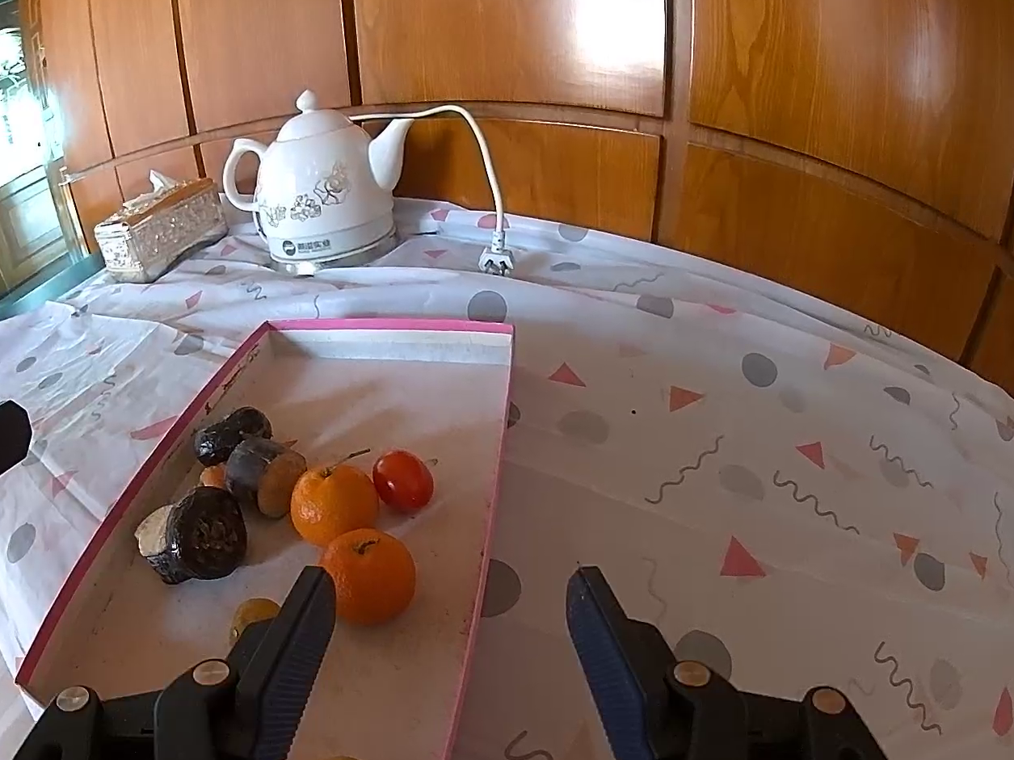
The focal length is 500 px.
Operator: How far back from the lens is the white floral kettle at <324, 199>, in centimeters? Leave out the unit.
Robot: 44.2
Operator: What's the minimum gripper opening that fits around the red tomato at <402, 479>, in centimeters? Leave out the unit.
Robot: 2.7
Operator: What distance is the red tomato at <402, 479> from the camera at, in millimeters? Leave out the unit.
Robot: 230
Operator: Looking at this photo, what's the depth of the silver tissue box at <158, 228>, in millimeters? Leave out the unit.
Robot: 542
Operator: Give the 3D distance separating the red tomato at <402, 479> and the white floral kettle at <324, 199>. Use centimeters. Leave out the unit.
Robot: 35.0
